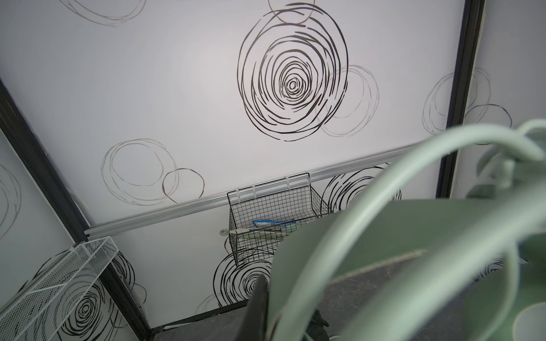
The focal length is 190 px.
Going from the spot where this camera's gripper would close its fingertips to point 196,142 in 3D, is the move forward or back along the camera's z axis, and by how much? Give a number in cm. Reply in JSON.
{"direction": "forward", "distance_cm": 45.1}

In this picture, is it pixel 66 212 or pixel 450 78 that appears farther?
pixel 450 78

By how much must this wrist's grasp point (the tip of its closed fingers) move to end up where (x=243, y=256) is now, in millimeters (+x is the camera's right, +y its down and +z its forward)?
(-101, 237, 613)

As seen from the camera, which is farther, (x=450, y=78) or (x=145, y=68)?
(x=450, y=78)

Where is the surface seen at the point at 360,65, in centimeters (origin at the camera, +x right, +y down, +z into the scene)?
(25.9, -29.0, 54.8)

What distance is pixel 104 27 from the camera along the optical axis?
42.6 centimetres

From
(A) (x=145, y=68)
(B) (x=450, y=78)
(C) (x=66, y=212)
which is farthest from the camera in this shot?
(B) (x=450, y=78)

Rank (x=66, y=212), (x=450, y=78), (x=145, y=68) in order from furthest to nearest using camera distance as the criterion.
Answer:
(x=450, y=78) > (x=66, y=212) > (x=145, y=68)

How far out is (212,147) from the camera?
556mm

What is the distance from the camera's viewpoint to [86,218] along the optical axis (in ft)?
1.852

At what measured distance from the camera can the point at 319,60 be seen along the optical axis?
525 mm

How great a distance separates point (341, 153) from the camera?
631mm

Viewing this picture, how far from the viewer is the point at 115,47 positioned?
44.2cm

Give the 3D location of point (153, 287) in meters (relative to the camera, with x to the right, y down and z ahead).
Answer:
(-0.426, 0.384, 0.688)

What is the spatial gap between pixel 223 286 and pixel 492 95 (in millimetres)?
1044

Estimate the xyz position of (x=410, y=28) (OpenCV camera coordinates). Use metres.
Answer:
(0.395, -0.384, 0.538)

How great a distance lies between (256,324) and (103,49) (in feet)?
2.036

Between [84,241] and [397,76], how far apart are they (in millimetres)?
1017

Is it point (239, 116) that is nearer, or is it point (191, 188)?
point (239, 116)

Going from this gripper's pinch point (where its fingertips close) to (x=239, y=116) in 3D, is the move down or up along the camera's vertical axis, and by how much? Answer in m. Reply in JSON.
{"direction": "up", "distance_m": 0.201}

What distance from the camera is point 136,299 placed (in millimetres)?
690

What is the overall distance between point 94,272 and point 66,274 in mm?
49

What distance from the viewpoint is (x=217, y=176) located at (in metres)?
0.589

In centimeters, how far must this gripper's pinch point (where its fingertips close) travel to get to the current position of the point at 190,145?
52.1

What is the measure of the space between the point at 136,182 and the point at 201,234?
0.250 meters

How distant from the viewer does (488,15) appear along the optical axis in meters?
0.526

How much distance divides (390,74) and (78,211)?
974mm
